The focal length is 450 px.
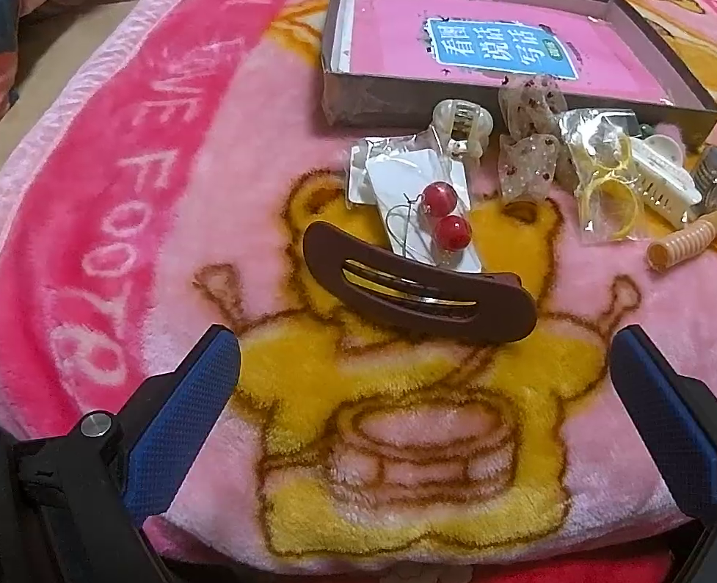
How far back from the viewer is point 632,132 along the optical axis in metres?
0.237

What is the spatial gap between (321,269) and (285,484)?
0.101 metres

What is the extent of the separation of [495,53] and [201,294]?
0.943 ft

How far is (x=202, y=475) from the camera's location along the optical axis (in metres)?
0.190

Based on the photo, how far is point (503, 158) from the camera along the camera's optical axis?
0.243 meters

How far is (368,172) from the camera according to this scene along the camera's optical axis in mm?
214

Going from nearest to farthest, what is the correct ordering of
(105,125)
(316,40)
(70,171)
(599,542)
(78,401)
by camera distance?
(78,401) < (599,542) < (70,171) < (105,125) < (316,40)

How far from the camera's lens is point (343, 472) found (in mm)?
189

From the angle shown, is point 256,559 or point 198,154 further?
point 198,154

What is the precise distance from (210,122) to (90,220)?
0.333ft

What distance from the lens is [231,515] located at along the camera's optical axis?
0.618 feet

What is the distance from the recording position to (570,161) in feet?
0.753

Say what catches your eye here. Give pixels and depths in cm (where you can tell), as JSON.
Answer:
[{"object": "pink bear blanket", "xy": [129, 217], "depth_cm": 23.7}, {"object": "card", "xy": [407, 192], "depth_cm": 21.0}, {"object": "bag", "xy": [605, 187], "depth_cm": 22.3}, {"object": "shallow brown box", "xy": [348, 100], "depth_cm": 25.3}, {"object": "orange spiral hair tie", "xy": [686, 243]}, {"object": "brown hair clip", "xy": [419, 294], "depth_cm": 19.0}]

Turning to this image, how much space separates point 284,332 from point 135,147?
167mm

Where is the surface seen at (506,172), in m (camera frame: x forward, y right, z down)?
(0.238, 0.083, -0.066)

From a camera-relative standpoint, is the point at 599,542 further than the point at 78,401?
Yes

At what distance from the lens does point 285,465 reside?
0.627ft

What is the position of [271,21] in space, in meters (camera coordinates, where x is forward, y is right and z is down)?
(0.344, -0.084, -0.233)
